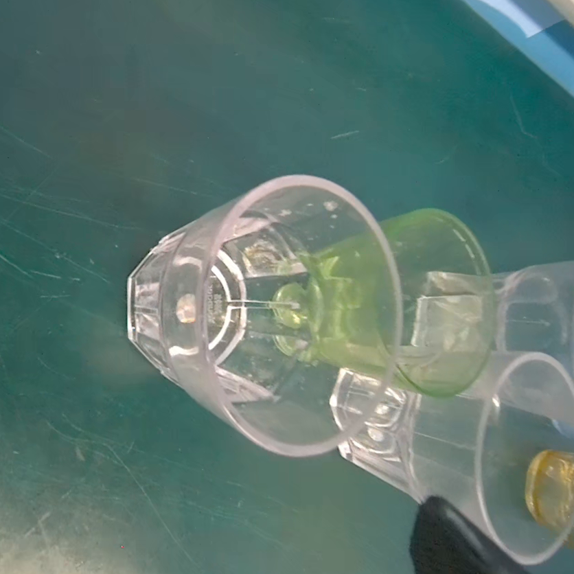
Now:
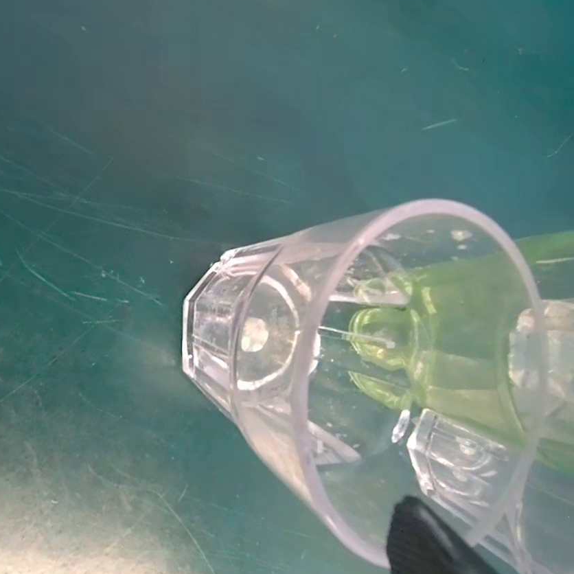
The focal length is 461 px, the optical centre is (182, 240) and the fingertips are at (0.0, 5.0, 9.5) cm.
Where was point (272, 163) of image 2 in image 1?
[201, 165]
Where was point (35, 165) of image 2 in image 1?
out of view
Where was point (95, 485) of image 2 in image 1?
[53, 438]
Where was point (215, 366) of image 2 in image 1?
[150, 327]
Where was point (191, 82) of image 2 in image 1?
[130, 97]
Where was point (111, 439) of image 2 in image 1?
[66, 397]
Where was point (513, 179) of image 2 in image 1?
[409, 181]
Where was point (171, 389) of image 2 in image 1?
[119, 355]
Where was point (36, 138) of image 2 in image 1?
out of view
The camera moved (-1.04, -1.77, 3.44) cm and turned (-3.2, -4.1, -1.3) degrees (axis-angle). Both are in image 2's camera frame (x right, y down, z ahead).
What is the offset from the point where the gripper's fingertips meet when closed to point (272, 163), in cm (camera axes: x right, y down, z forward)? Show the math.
Same point in image 1: (201, 165)
Lens distortion: small
Corrected for the turn = (201, 165) rotated by (3.2, 4.1, 1.3) degrees = (237, 139)
Shift in x = 237 - 272 = -35 px
Pixels from centre = 237 - 182 = 55 px
Depth = (focal length * move right - pixels from centre * move ahead) / shift = (461 * (-1.04) - 55 * 3.44) / (-35) = (-479.44 - 189.2) / (-35) = -668.64 / (-35) = 19.1 cm
Right of the camera: about 3.7 cm
Down from the camera: about -3.0 cm
From the fingertips = (right, down, depth) - fingertips = (3.7, -3.0, 19.1) - (0.0, 5.0, 9.5) = (3.7, -8.0, 9.6) cm
If I closed now, would that point be between the fingertips? no
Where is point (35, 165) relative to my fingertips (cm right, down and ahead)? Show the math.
Same point in image 1: out of view, so can't triangulate
Depth: about 16.1 cm
Right of the camera = (x - centre x) * depth / focal length = (35 - 182) * 16.1 / 461 = -5.1 cm
Down from the camera = (y - centre y) * depth / focal length = (165 - 240) * 16.1 / 461 = -2.6 cm
From the fingertips = (right, down, depth) - fingertips = (-5.1, -2.6, 16.1) - (0.0, 5.0, 9.5) = (-5.1, -7.6, 6.6) cm
If I closed now, would that point be between the fingertips? no
